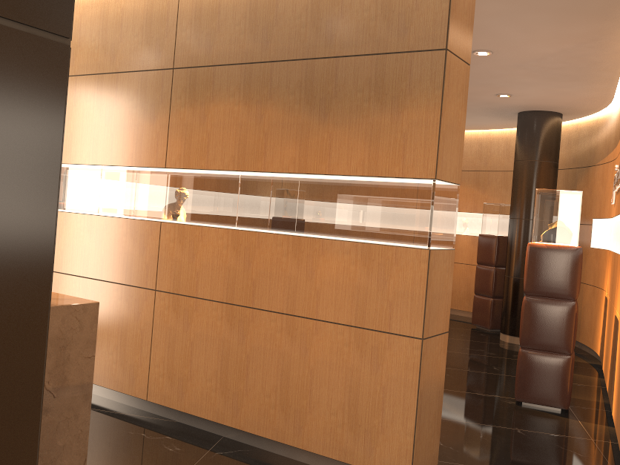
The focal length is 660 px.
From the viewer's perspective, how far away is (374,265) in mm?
3956

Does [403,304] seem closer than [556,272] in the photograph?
Yes

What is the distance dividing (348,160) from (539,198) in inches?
107

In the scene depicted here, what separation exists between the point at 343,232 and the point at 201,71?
1.66m

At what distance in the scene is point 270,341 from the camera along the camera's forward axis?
4355 millimetres

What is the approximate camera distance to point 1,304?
0.87 m

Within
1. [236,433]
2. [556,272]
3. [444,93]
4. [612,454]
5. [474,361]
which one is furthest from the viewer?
[474,361]

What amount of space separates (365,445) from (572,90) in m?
5.59

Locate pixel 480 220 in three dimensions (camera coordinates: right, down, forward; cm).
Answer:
(299, -21, 1158)

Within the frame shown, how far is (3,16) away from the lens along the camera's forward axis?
0.84 metres

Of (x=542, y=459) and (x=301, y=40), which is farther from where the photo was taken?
(x=542, y=459)

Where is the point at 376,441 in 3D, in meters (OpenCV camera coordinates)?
(0.39, 1.24, 3.93)

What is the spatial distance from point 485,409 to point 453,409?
31 cm

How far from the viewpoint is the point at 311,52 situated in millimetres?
4229

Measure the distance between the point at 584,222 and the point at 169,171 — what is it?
6.76 meters

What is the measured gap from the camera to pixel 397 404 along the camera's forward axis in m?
3.86

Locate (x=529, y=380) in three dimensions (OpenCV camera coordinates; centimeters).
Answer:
(200, 135, 604)

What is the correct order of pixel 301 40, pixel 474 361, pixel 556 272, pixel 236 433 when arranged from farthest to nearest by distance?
pixel 474 361
pixel 556 272
pixel 236 433
pixel 301 40

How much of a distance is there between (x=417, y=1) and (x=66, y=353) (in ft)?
8.92

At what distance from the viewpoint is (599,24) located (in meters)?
5.29

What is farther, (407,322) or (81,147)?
(81,147)

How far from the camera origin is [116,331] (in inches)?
203

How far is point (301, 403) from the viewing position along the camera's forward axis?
422cm
